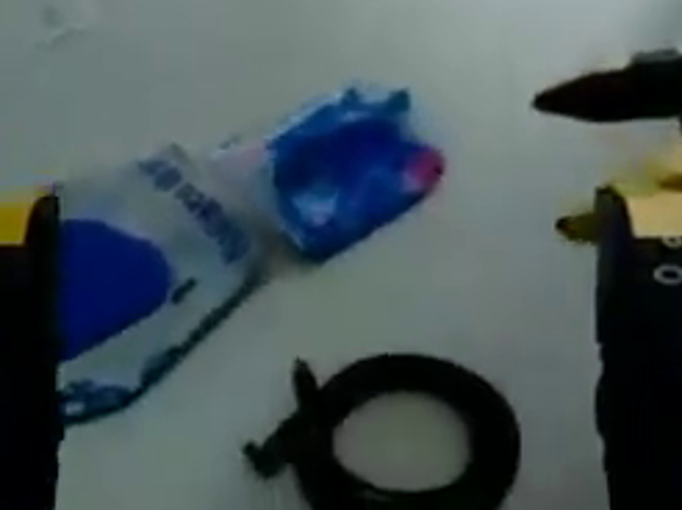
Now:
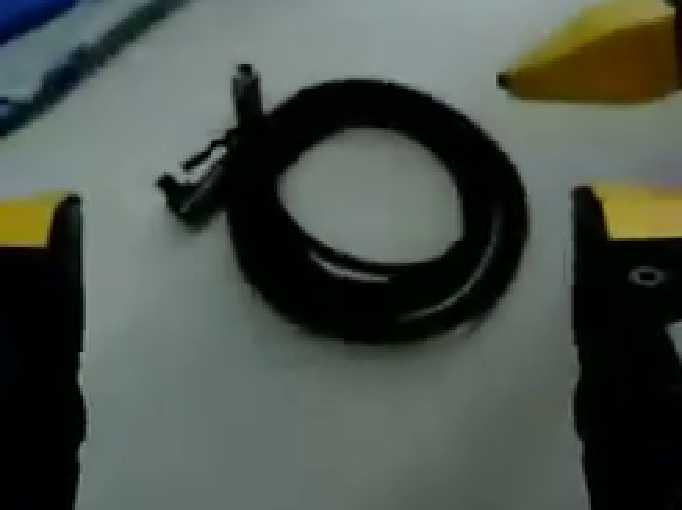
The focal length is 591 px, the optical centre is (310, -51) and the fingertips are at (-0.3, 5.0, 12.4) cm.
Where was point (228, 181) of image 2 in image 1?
[295, 446]
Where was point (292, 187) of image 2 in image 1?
[343, 440]
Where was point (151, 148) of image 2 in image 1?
[232, 423]
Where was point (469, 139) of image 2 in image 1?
[480, 393]
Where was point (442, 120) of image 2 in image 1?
[458, 380]
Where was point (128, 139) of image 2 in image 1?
[214, 416]
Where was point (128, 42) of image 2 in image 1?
[205, 335]
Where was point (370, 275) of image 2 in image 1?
[407, 496]
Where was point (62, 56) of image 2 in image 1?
[156, 355]
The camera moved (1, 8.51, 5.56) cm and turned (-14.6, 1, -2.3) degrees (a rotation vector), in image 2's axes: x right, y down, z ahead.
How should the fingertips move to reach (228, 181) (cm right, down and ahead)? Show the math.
In image 1: (295, 446)
Lens distortion: too large to triangulate
Estimated depth ~ 18.5 cm
Right of the camera ~ -2.7 cm
Down from the camera ~ 7.7 cm
From the fingertips = (right, down, depth) - fingertips = (-2.7, 7.7, 18.5) - (-0.3, 5.0, 12.4) = (-2.4, 2.7, 6.1) cm
Between the fingers? no
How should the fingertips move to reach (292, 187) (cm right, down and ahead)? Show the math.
In image 1: (343, 440)
Lens distortion: too large to triangulate
Estimated depth ~ 19.9 cm
Right of the camera ~ -0.7 cm
Down from the camera ~ 8.5 cm
From the fingertips = (right, down, depth) - fingertips = (-0.7, 8.5, 19.9) - (-0.3, 5.0, 12.4) = (-0.4, 3.5, 7.5) cm
Between the fingers? no
